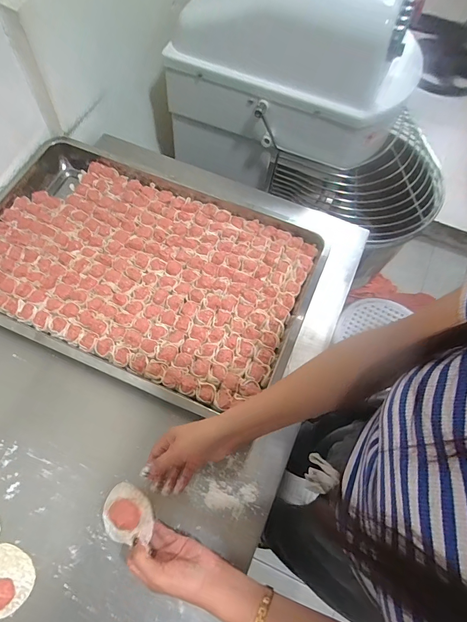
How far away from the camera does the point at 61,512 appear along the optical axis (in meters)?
0.439

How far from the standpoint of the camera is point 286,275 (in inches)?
24.12

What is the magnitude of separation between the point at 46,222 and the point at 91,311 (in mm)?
210

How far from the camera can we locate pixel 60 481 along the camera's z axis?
18.02 inches

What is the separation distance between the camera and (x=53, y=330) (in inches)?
21.07

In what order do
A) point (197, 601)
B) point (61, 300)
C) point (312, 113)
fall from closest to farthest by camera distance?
point (197, 601) < point (61, 300) < point (312, 113)

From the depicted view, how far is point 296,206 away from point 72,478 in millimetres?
629

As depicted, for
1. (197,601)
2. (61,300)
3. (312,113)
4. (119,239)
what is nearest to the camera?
(197,601)

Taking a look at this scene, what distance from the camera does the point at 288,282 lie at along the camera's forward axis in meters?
0.607

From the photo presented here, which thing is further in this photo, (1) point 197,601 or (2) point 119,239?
(2) point 119,239

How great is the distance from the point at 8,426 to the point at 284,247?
54.1 centimetres

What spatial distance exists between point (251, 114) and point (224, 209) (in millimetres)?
290

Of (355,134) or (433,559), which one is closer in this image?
(433,559)

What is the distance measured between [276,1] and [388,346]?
0.799 meters

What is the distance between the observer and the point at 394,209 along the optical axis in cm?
89.6

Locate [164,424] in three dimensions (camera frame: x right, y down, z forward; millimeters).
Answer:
(-108, 177, 510)

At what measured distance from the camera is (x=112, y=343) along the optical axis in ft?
1.745

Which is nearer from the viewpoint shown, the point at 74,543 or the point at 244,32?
the point at 74,543

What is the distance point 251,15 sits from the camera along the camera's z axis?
0.857m

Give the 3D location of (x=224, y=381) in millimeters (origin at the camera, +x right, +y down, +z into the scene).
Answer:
(-15, 110, 515)

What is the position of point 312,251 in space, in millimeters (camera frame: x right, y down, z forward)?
(138, -102, 642)

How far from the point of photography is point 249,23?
0.883 meters

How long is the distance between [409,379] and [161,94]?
0.906m
